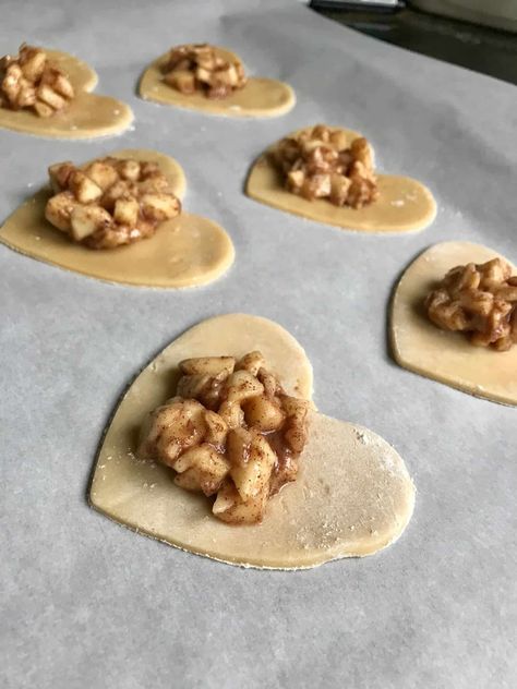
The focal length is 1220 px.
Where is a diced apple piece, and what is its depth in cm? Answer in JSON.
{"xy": [172, 431], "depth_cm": 32.1}
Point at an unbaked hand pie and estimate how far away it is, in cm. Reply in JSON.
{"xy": [244, 456], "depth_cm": 31.8}
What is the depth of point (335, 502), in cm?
32.7
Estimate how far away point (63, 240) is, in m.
0.39
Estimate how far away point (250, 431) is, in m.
0.33
